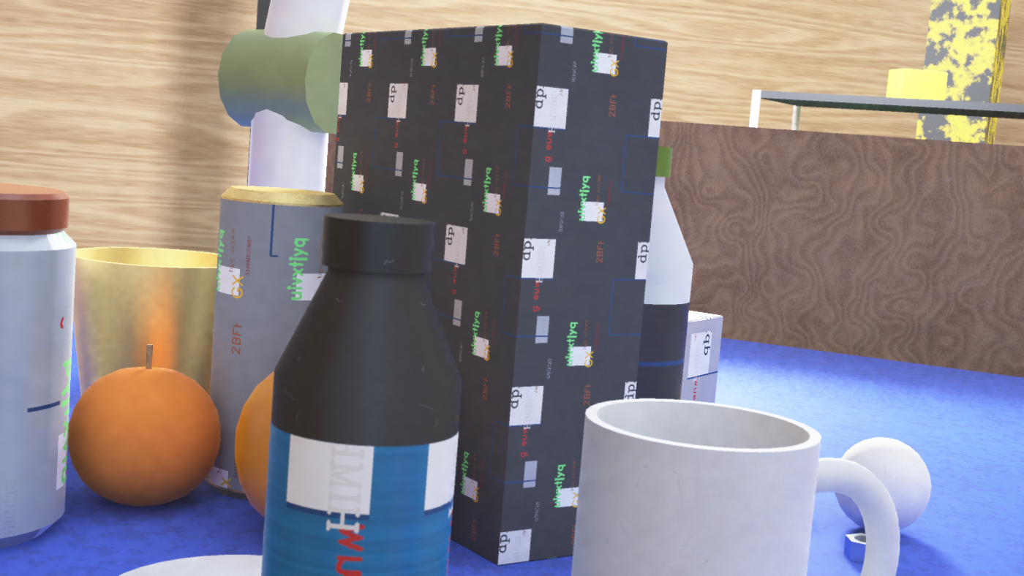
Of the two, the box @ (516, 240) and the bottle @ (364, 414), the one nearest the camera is the bottle.
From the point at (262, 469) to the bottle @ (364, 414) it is one hundred seventy-three millimetres.
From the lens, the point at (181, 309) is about six hundred three millimetres away.
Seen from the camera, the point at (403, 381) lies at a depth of three hundred thirty-seven millimetres.
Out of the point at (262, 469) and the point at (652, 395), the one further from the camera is the point at (652, 395).
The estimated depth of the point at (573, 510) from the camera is five hundred twenty-five millimetres.
